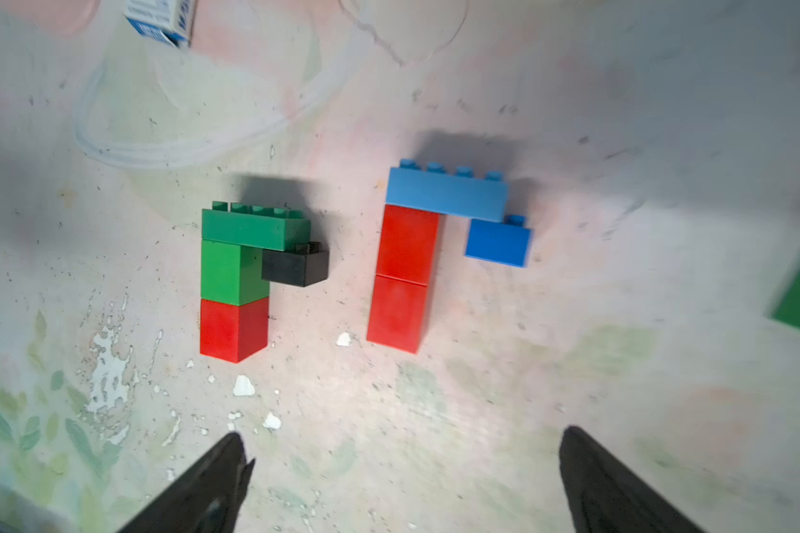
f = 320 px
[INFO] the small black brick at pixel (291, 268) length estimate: 43 mm
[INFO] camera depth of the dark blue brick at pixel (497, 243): 170 mm
